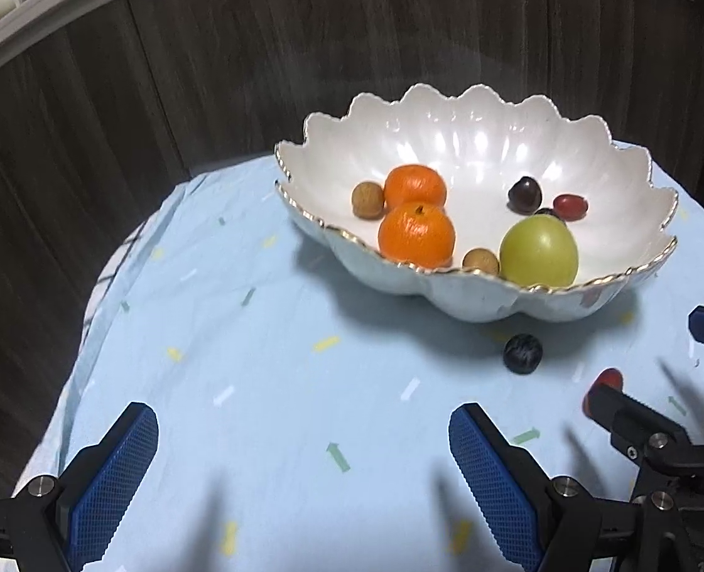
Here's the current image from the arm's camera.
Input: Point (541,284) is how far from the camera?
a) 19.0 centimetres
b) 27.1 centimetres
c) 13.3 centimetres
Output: a
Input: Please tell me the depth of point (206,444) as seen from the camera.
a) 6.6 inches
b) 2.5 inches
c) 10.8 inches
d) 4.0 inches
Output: a
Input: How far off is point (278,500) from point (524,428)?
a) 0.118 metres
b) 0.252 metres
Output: a
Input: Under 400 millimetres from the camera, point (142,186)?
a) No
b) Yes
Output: a
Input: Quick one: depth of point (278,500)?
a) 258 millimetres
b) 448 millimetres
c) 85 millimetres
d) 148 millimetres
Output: d
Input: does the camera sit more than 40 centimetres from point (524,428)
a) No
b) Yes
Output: a
